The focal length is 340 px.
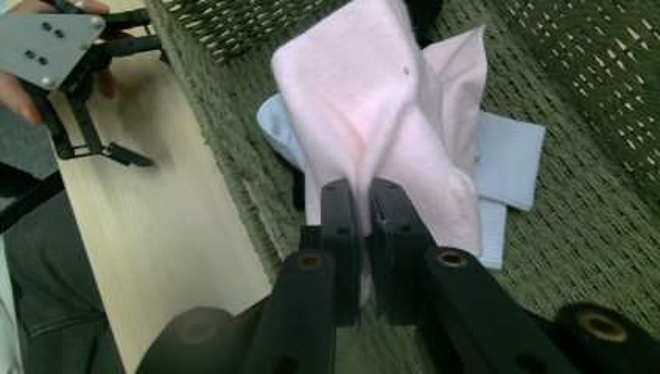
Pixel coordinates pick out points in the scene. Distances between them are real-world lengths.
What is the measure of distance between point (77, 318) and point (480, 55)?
51.8cm

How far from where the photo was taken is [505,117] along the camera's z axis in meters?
0.27

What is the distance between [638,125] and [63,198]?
608 millimetres

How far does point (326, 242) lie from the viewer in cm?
7.8

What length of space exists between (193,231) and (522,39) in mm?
335

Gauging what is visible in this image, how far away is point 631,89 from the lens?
0.741 feet

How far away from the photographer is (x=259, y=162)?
27.4 cm

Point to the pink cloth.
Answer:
(389,109)

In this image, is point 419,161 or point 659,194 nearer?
point 419,161

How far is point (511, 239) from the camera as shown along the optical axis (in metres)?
0.26

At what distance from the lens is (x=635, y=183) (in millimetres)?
253

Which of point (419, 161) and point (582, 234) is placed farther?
point (582, 234)

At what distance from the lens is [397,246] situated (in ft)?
0.25

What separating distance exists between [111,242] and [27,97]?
5.52 inches

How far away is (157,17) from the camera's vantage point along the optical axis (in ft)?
0.71

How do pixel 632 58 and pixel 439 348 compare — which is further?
pixel 632 58

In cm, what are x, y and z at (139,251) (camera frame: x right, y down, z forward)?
(-17.9, 6.1, 31.7)

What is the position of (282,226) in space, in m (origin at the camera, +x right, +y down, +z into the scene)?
(-0.033, 0.028, 0.240)

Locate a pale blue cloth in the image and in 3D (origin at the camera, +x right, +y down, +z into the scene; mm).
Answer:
(506, 167), at (135, -15, 258)
